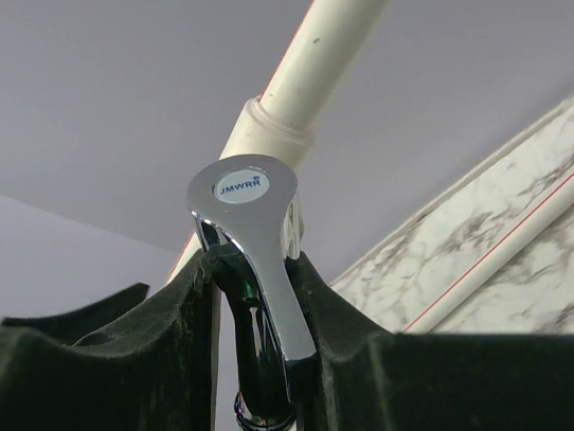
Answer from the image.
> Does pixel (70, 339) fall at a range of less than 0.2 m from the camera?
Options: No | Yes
No
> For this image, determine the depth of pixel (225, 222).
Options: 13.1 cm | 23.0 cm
13.1 cm
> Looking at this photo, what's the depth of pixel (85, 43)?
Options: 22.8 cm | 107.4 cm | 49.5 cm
49.5 cm
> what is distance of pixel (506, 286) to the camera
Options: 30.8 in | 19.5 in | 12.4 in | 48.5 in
19.5 in
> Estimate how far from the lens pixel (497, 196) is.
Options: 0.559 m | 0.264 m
0.559 m
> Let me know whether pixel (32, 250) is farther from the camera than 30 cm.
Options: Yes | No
Yes
